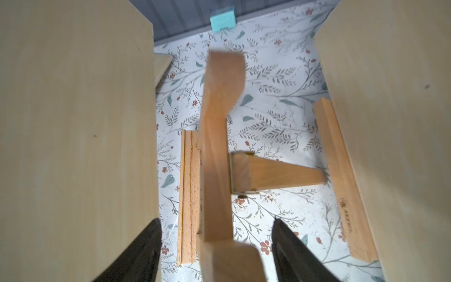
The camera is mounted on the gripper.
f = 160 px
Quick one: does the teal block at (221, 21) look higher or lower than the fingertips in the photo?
In the photo, the teal block at (221, 21) appears higher than the fingertips.
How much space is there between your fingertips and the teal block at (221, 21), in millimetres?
About 416 millimetres from the teal block at (221, 21).
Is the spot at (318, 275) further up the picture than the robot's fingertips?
No.
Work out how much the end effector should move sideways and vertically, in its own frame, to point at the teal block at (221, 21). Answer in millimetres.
Go 4 millimetres to the right and 153 millimetres up.
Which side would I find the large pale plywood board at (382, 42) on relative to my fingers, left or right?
Right.
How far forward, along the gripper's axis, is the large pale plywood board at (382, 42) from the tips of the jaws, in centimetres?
13.0 centimetres or so.
